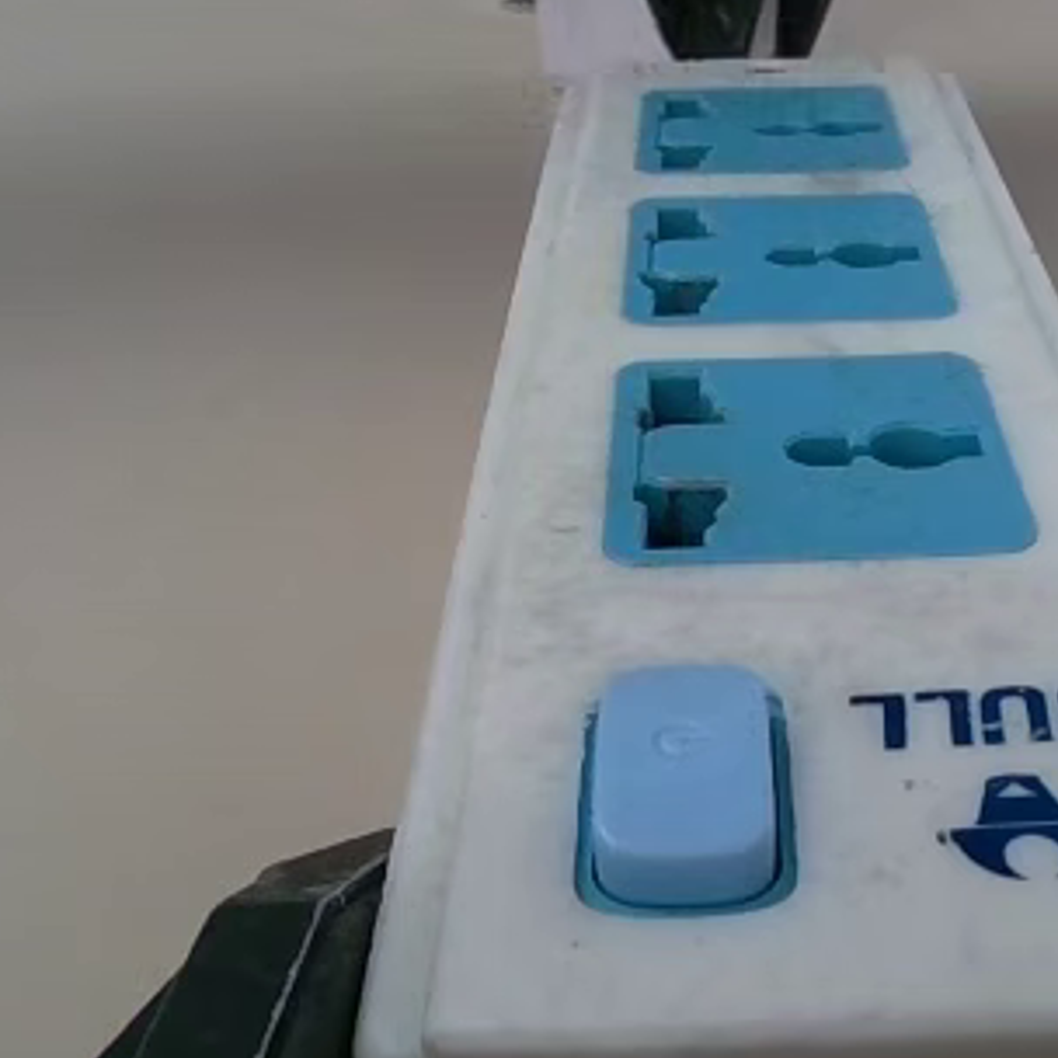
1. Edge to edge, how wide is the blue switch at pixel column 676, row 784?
about 0.5 inches
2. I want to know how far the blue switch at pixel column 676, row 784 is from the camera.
about 3.0 inches
